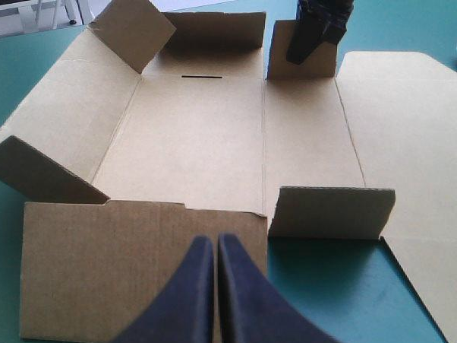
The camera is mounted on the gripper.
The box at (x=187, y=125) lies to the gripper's left.
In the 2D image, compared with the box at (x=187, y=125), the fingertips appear lower.
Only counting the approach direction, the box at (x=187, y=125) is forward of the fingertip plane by 33.2 cm.
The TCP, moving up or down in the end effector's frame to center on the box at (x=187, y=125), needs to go 4.4 cm down.
